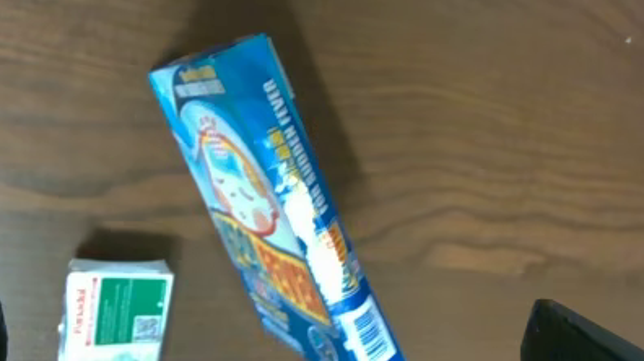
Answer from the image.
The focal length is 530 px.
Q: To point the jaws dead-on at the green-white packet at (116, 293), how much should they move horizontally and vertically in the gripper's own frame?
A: left 7.4 centimeters, then down 10.5 centimeters
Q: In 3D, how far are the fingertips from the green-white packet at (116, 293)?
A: 18.8 centimeters
